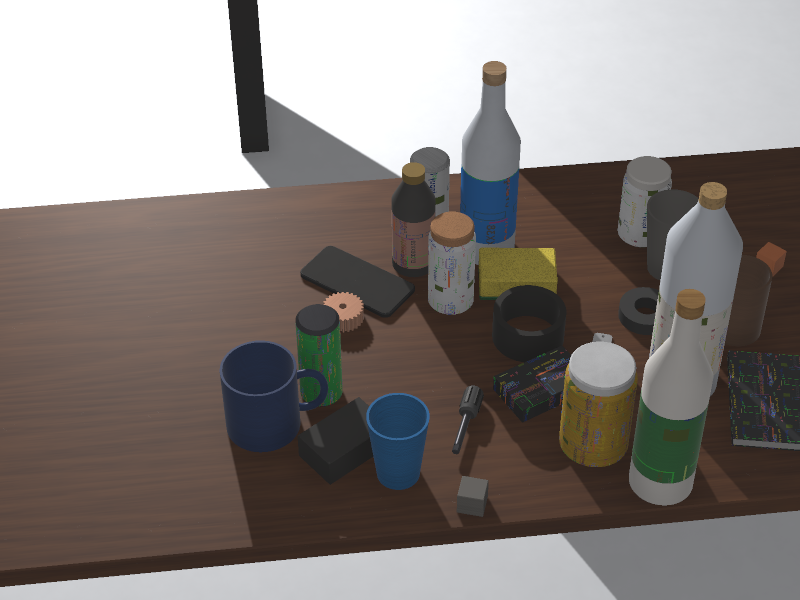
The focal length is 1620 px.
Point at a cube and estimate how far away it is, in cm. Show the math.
Position in the image: (472, 496)
Endpoints: (469, 514), (475, 478)
Apparent size = sqrt((475 - 469)**2 + (514 - 478)**2) = 36 px
Real size ~ 4.3 cm
Depth = focal length * real size / apparent size = 1620 * 4.3 / 36 = 193.5 cm
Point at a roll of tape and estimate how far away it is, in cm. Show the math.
Position in the image: (528, 306)
Endpoints: (493, 323), (564, 323)
Apparent size = 564 - 493 = 71 px
Real size ~ 9.0 cm
Depth = focal length * real size / apparent size = 1620 * 9.0 / 71 = 205.4 cm
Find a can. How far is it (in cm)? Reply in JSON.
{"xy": [319, 351], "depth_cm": 193.9}
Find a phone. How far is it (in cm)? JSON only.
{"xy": [358, 280], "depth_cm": 216.4}
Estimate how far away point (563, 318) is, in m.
2.054
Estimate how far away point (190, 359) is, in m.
2.072
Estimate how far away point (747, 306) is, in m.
2.034
